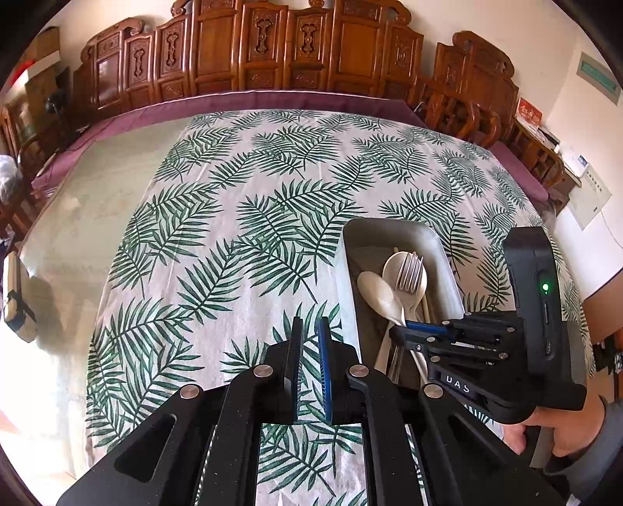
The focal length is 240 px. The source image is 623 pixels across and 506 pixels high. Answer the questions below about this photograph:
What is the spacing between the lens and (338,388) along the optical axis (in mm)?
74

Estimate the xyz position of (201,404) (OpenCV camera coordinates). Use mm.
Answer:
(-36, 45, 62)

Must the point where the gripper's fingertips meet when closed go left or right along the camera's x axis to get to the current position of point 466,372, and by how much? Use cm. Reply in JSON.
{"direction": "right", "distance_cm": 10.5}

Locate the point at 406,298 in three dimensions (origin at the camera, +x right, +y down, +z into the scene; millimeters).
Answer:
(102, 36, 241)

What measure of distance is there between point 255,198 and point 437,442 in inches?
13.48

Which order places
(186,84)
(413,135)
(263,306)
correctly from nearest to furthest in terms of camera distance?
(263,306)
(413,135)
(186,84)

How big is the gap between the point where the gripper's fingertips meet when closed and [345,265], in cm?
10.0

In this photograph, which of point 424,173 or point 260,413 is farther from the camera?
point 424,173

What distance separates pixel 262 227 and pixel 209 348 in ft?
0.537

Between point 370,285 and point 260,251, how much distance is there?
0.135m

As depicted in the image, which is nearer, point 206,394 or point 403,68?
point 206,394

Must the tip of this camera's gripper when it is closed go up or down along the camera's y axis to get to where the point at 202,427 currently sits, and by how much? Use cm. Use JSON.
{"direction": "down", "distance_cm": 1.7}

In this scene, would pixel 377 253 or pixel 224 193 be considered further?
pixel 224 193

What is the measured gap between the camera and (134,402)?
0.168 metres

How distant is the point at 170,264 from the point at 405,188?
0.388 m

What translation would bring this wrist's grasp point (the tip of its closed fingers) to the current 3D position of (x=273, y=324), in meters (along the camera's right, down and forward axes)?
(-0.038, 0.026, 0.108)

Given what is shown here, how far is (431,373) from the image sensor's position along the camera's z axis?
141 millimetres

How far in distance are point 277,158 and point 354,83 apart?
0.950 m

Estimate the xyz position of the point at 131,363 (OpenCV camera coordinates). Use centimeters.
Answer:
(-19.6, 10.8, 19.0)

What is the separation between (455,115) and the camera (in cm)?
68.3

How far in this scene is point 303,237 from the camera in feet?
0.991

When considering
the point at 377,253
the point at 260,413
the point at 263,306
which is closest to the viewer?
the point at 260,413

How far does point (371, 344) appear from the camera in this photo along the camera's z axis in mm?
233

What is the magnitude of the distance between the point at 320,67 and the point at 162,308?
4.006ft

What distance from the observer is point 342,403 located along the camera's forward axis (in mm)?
68

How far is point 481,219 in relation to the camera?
0.374 m

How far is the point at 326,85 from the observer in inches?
37.22
